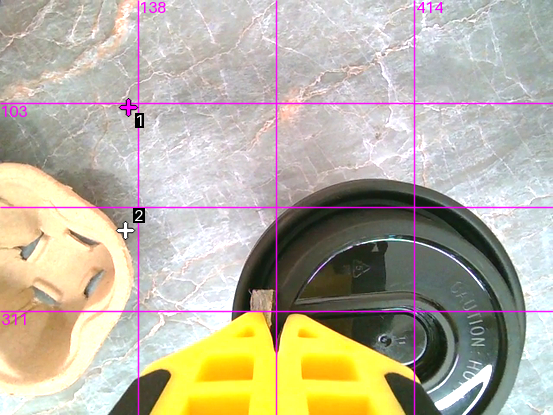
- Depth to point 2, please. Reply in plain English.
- Point 2 sits about 21.2 cm away.
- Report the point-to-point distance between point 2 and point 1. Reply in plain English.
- Straight line: 7.5 cm.
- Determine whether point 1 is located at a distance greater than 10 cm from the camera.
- Yep.
